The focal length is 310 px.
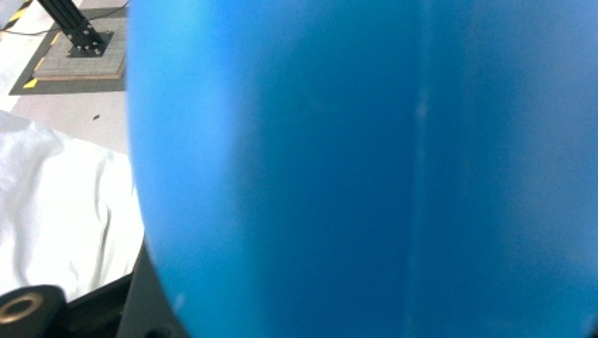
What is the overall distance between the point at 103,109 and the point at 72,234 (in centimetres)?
108.0

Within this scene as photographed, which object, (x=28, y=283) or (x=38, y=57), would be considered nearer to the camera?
(x=28, y=283)

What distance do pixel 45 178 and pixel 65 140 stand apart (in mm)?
64

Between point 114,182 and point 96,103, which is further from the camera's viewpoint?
point 96,103

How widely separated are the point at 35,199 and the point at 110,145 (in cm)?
89.9

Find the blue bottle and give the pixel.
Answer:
(365,169)

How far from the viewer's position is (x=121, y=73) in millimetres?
1284

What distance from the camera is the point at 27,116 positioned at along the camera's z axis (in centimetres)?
121.7

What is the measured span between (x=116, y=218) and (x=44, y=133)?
13.6cm

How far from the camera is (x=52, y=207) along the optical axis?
1.085 ft

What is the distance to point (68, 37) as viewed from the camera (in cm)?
129.3

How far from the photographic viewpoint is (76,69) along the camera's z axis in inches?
51.72

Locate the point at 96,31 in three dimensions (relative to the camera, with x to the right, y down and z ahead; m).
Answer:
(-0.931, -0.632, 1.402)

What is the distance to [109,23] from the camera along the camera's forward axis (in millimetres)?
1436

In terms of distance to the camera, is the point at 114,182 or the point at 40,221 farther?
the point at 114,182

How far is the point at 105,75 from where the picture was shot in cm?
128.6

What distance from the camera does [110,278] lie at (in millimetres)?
345

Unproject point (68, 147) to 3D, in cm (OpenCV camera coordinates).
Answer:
(-29.4, -2.7, 38.9)
